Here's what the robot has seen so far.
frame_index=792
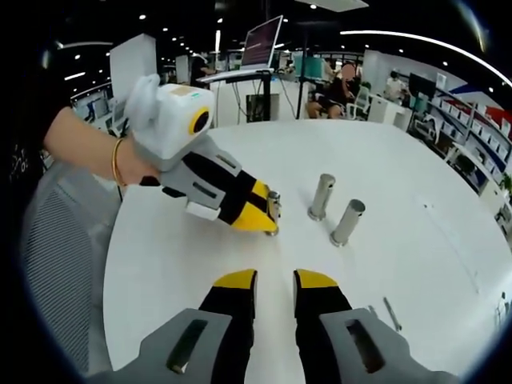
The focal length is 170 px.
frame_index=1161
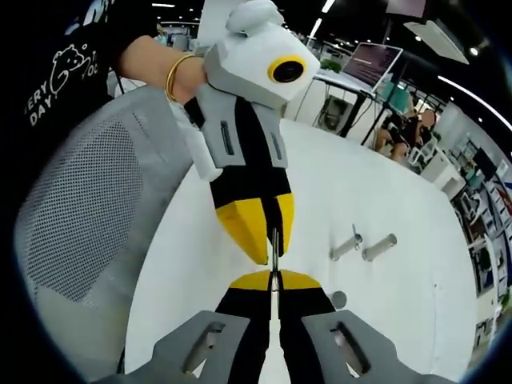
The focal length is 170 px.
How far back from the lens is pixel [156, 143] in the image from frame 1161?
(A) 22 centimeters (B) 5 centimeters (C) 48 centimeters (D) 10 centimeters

(A)

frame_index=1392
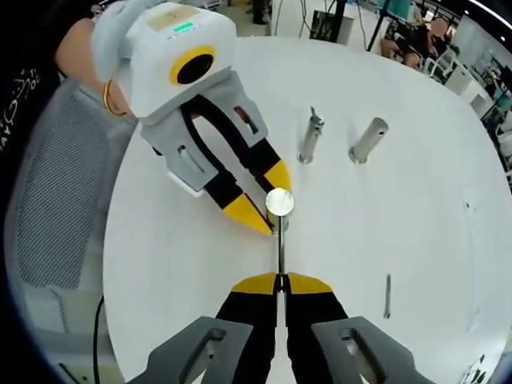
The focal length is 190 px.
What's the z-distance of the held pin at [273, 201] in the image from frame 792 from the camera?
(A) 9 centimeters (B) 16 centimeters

(B)

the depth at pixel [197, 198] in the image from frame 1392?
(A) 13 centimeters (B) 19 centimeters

(B)

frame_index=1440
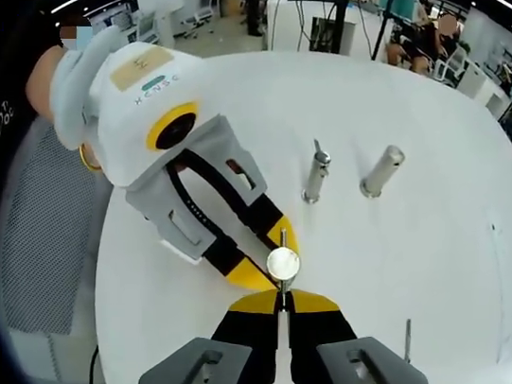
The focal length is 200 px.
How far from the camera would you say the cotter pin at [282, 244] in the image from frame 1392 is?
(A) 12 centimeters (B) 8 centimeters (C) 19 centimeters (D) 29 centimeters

(A)

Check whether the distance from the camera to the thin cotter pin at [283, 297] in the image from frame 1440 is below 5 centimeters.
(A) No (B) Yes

(A)

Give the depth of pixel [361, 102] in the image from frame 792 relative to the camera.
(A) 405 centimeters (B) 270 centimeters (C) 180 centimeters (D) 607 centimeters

(B)

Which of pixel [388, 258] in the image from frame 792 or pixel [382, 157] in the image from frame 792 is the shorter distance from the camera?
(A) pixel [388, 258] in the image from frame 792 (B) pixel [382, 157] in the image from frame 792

(A)

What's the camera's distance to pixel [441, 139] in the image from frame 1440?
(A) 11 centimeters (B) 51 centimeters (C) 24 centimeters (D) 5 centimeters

(C)

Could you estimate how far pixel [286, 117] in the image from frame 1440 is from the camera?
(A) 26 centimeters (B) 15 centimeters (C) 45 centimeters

(A)

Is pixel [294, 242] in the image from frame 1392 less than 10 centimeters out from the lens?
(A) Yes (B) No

(B)

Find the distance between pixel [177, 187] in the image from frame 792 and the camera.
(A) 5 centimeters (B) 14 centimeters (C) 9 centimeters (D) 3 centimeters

(B)

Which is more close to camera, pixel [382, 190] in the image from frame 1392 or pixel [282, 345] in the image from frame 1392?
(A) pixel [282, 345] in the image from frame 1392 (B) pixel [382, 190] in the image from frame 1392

(A)

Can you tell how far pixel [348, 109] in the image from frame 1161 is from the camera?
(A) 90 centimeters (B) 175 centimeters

(B)

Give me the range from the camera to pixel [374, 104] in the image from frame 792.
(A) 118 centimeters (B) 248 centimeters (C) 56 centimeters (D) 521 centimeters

(B)

